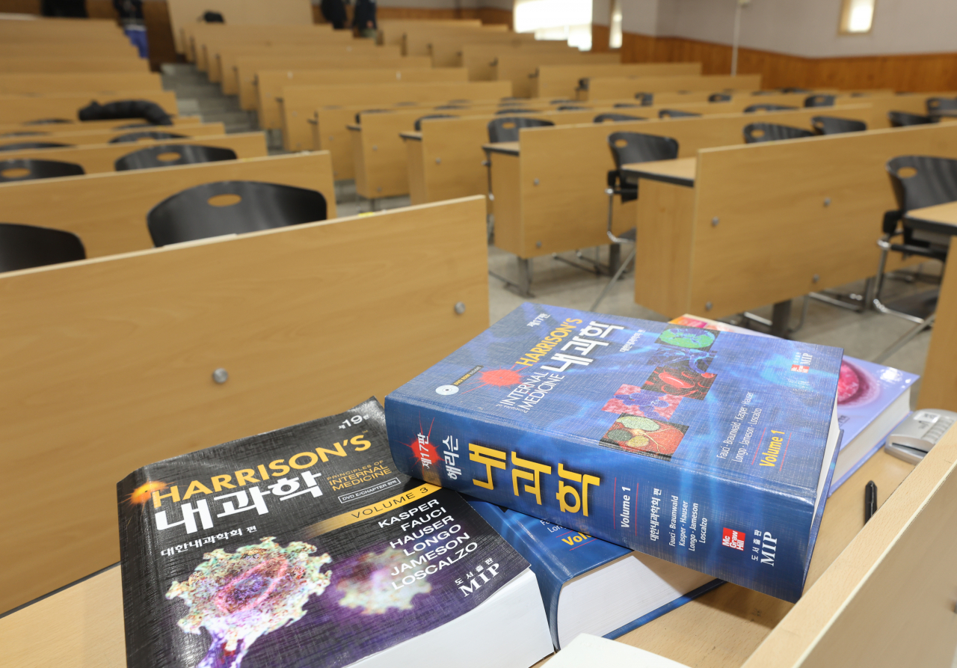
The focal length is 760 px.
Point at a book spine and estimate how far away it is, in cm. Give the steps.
Location: (612, 494)
Edge pixels: (389, 428), (805, 554)
Span in pixels = sqrt((805 - 389)^2 + (554 - 428)^2) = 435 px
Real span ≈ 27.8 cm
Depth = focal length * real span / span in pixels = 760 * 27.8 / 435 = 48.6 cm
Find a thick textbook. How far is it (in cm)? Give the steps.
Location: (635, 437)
Edge pixels: (393, 391), (830, 472)
Span in pixels = sqrt((830 - 393)^2 + (472 - 391)^2) = 444 px
Real span ≈ 30.0 cm
Depth = focal length * real span / span in pixels = 760 * 30.0 / 444 = 51.4 cm
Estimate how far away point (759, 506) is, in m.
0.443
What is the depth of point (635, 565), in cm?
50.9
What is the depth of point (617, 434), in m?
0.497
